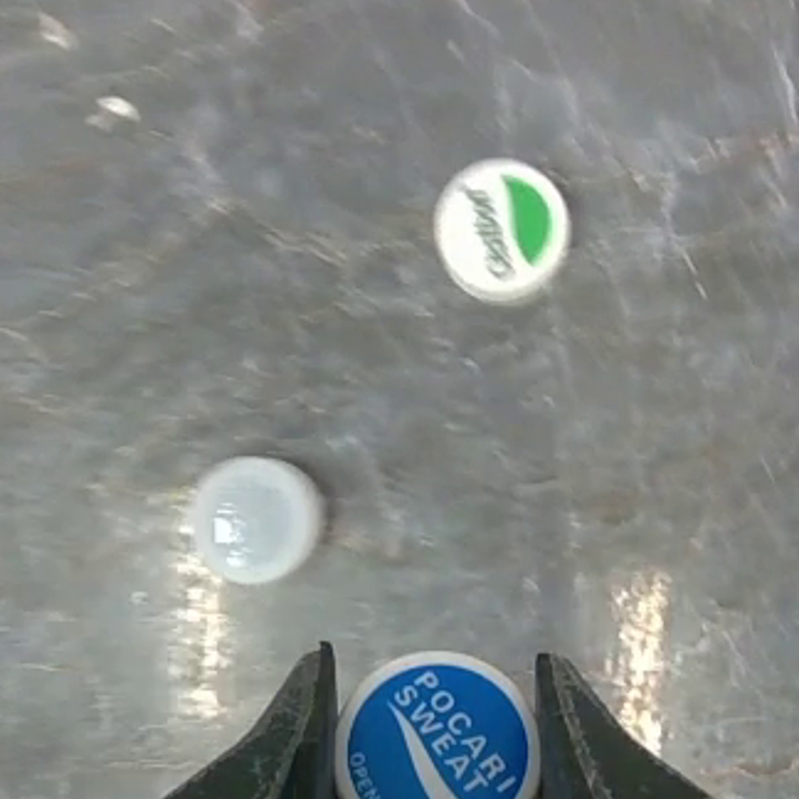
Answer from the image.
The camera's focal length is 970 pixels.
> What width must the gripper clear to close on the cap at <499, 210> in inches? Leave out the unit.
1.3
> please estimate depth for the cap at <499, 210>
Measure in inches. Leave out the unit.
9.0
